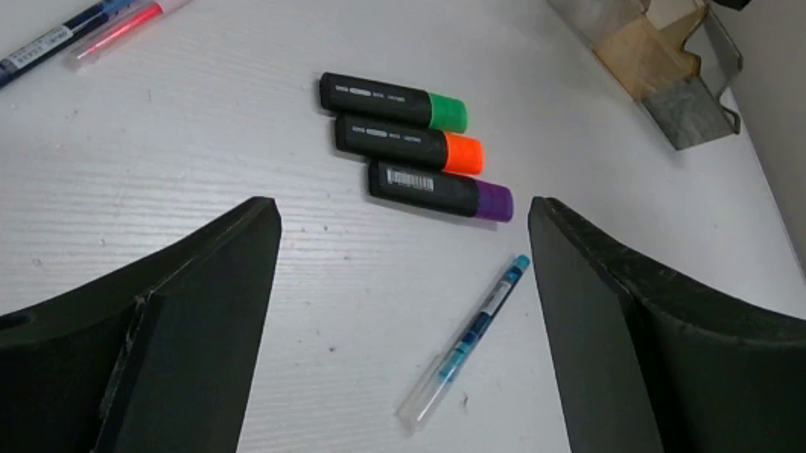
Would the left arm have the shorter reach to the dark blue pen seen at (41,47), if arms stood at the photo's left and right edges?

Yes.

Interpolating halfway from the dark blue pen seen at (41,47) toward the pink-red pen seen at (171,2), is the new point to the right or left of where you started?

Right.

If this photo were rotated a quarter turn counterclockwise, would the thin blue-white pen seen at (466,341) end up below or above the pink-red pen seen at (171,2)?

Above.

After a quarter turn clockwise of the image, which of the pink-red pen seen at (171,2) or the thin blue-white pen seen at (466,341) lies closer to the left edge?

The thin blue-white pen.

